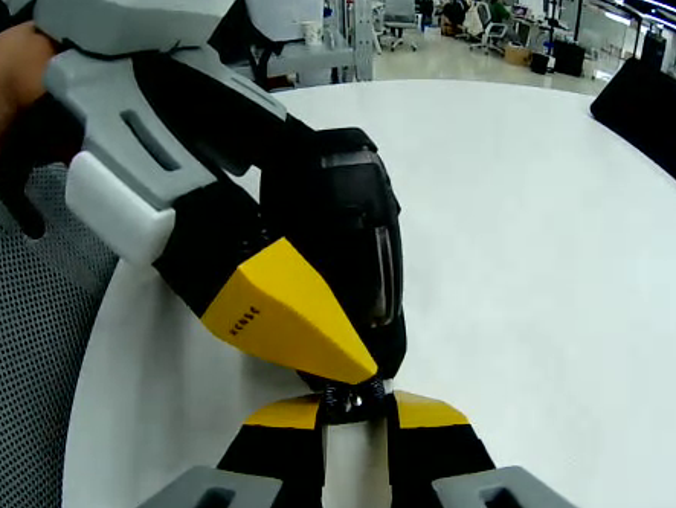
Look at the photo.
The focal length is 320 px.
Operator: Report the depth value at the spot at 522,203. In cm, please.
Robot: Its depth is about 20.8 centimetres.
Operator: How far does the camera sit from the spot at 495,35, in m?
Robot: The spot at 495,35 sits about 3.349 metres away.
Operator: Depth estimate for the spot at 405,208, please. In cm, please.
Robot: Depth: 21.1 centimetres.
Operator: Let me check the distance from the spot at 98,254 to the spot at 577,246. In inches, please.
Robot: It comes to 13.4 inches.
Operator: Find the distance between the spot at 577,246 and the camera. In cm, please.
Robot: Close to 17.5 centimetres.
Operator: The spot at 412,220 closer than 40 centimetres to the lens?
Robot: yes
